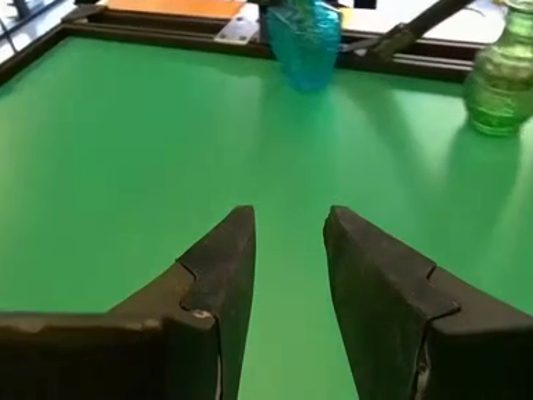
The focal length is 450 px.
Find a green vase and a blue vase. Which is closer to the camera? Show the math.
Green vase: pixel (507, 81), depth: about 42.8 cm
Blue vase: pixel (302, 21), depth: about 51.1 cm
Comparison: 42.8 < 51.1
Closer: green vase
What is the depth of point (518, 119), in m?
0.441
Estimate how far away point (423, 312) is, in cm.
6.1
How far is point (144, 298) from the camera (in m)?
0.064
